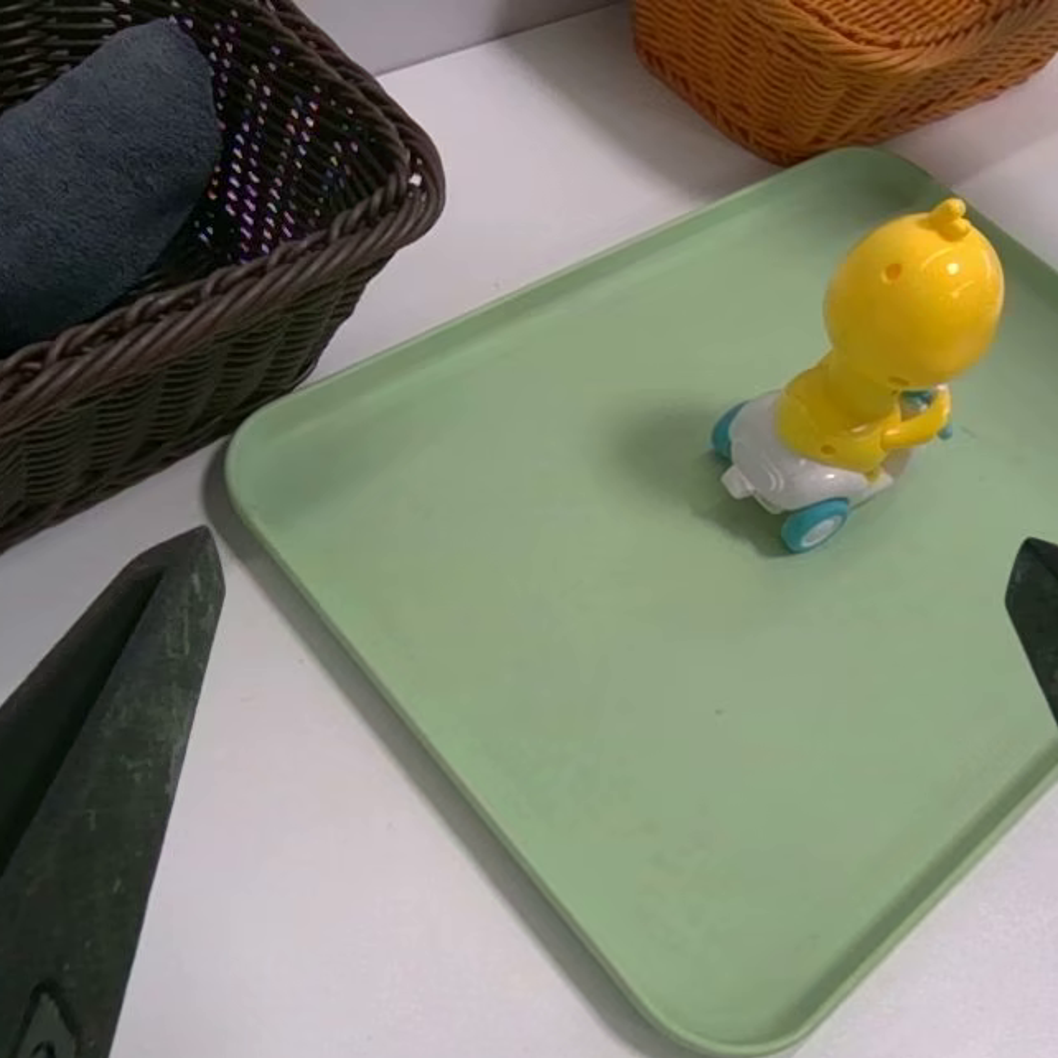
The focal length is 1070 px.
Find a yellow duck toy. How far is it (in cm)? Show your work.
Location: (819, 439)
Edge pixels: (768, 508), (981, 232)
Apparent span = sqrt((981 - 768)^2 + (508 - 232)^2) = 349 px
Real span ≈ 11.0 cm
Depth = focal length * real span / apparent span = 1070 * 11.0 / 349 = 33.7 cm
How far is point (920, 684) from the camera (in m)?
0.368
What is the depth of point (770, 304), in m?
0.465
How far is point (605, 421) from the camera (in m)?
0.412
